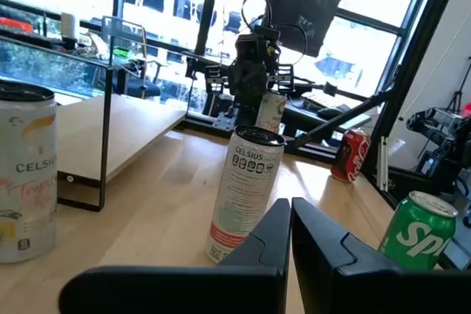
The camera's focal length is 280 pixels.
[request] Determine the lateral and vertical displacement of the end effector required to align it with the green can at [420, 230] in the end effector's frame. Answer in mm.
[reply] Right: 170 millimetres and down: 128 millimetres.
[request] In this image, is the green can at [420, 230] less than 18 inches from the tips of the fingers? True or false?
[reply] True.
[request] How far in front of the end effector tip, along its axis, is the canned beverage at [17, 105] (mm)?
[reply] 113 millimetres.
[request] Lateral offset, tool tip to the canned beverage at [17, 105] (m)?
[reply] Left: 0.192 metres.
